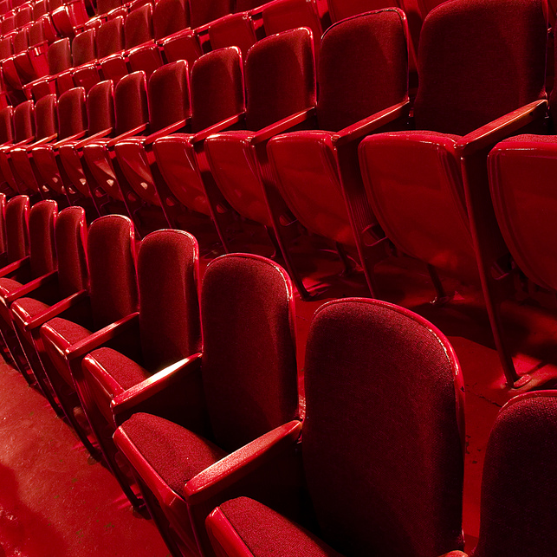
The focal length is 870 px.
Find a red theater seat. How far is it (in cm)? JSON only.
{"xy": [342, 128], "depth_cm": 314.8}
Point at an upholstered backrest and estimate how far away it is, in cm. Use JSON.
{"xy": [248, 347], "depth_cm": 207.9}
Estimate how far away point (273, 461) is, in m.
1.95
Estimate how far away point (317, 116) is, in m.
3.28
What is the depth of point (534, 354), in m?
2.46
